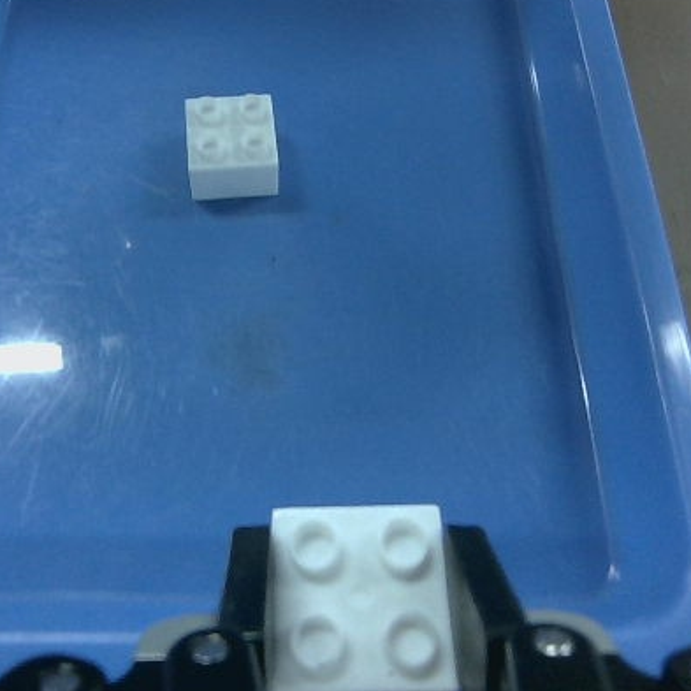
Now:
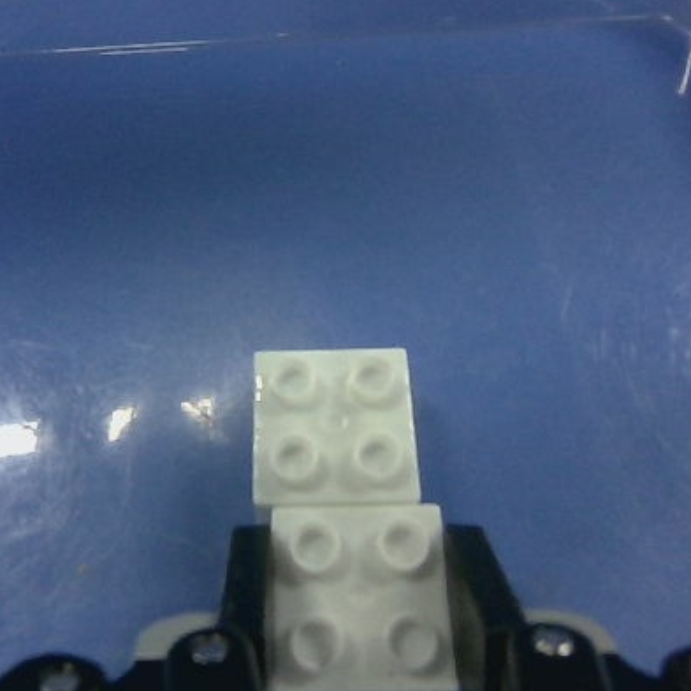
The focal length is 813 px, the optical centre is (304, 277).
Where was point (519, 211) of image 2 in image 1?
[366, 35]
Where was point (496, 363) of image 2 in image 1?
[334, 112]
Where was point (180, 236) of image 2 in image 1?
[159, 32]
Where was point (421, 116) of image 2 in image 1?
out of view
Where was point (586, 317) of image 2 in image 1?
[392, 93]
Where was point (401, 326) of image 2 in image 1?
[283, 89]
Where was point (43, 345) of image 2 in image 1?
[73, 82]
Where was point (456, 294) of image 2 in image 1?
[318, 76]
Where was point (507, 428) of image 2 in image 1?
[332, 143]
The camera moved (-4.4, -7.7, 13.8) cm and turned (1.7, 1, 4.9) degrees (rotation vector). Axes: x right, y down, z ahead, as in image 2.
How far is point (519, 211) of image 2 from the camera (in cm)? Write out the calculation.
Same point in image 1: (366, 35)
Lens distortion: small
With the camera's turn undone = (366, 35) rotated by (-1.7, -1, -4.9) degrees = (332, 57)
Disparity in x = 332 - 519 = -187 px
Pixels from centre = 332 - 304 = 28 px
Depth = (focal length * move right - pixels from centre * move ahead) / disparity = (813 * (-4.4) - 28 * 13.8) / (-187) = (-3577.2 - 386.4) / (-187) = -3963.6 / (-187) = 21.2 cm
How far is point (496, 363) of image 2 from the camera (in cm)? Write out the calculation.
Same point in image 1: (334, 112)
Lens distortion: small
With the camera's turn undone = (334, 112) rotated by (-1.7, -1, -4.9) degrees = (307, 136)
Disparity in y = 136 - 363 = -227 px
Pixels from centre = 136 - 277 = -141 px
Depth = (focal length * move down - pixels from centre * move ahead) / disparity = (813 * (-7.7) - (-141) * 13.8) / (-227) = (-6260.1 - (-1945.8)) / (-227) = -4314.3 / (-227) = 19.0 cm
